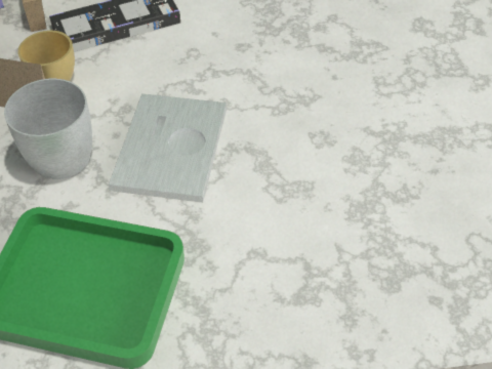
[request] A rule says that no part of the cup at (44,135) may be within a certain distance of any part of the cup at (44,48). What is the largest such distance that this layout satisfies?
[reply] 4.7 cm
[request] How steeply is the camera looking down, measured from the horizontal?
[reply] 51 degrees
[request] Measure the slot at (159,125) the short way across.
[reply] 0.8 cm
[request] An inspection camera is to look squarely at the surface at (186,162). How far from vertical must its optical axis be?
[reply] 0 degrees
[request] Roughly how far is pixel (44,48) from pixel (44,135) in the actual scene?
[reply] 16.9 cm
